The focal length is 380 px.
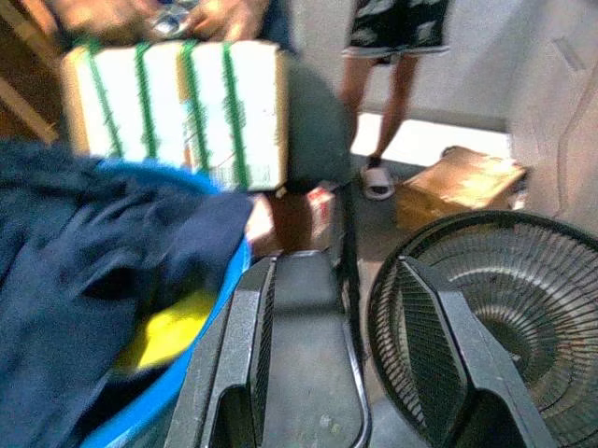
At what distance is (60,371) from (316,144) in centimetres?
38.4

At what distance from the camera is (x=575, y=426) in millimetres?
408

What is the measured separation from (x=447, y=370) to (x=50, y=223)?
327 millimetres

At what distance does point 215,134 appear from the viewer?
425mm

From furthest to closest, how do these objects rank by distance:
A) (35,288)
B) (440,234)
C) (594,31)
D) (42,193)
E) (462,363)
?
(594,31) > (440,234) > (42,193) > (35,288) > (462,363)

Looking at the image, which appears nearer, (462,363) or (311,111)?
(462,363)

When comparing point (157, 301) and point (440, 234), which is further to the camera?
point (440, 234)

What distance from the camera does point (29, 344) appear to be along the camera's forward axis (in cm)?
21.8

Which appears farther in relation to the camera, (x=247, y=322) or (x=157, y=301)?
(x=157, y=301)

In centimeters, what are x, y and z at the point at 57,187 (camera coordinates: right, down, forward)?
(-21.3, -2.8, 33.4)

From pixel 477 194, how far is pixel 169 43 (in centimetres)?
90.4

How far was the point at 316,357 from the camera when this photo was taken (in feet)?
1.697

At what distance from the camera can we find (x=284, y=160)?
45.2 centimetres

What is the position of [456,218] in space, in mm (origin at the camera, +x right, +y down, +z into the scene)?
(195, 0, 464)

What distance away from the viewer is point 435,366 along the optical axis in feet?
0.270

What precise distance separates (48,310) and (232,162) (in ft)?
0.819

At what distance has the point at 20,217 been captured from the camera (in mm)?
301

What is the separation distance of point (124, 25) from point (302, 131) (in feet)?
0.764

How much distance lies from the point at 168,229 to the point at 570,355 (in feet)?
1.441

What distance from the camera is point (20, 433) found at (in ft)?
0.631

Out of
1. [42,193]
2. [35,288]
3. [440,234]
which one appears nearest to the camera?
[35,288]

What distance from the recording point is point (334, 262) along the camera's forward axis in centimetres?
66.6

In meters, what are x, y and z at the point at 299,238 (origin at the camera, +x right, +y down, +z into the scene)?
(0.004, 0.046, 0.901)
